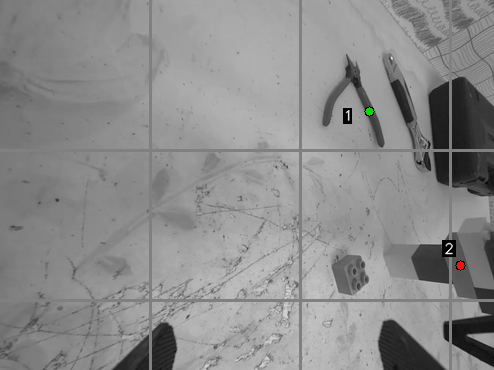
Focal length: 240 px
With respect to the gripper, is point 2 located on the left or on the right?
Right
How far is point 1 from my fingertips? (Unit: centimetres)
33.9 cm
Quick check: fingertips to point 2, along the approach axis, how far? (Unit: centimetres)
14.5 cm
